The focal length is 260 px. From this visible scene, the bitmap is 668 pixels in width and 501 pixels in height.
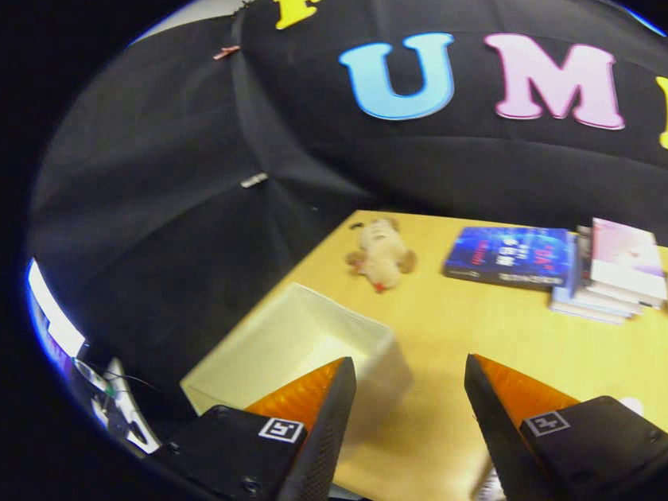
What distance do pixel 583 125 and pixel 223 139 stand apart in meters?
1.218

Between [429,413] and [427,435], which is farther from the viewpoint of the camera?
[429,413]

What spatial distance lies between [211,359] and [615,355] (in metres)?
0.645

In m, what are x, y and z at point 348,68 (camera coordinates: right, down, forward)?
(-0.011, -0.655, 0.639)

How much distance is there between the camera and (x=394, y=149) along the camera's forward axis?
29.17 inches

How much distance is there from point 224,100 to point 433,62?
0.867 meters

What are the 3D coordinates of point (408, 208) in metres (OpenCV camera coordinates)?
(0.248, -0.165, 0.853)

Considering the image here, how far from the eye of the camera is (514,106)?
1.450 feet

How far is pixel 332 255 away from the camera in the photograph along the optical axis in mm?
740

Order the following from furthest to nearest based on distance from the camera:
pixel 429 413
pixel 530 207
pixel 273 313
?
pixel 530 207
pixel 273 313
pixel 429 413

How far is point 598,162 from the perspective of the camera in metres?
0.366

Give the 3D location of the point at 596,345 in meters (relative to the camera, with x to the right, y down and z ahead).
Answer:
(0.409, 0.186, 0.234)

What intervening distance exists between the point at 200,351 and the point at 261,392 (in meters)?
0.591

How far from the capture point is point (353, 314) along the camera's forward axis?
315mm

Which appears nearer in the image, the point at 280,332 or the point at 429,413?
the point at 429,413

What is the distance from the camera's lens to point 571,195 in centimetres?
46.9

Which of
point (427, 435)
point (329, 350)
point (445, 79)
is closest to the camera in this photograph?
point (427, 435)

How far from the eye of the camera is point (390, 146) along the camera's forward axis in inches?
29.15

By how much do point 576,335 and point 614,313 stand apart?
9.3cm

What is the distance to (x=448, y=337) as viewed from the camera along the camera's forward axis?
1.289ft

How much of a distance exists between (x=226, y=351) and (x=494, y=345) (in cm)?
42.7

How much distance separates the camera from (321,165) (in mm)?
961
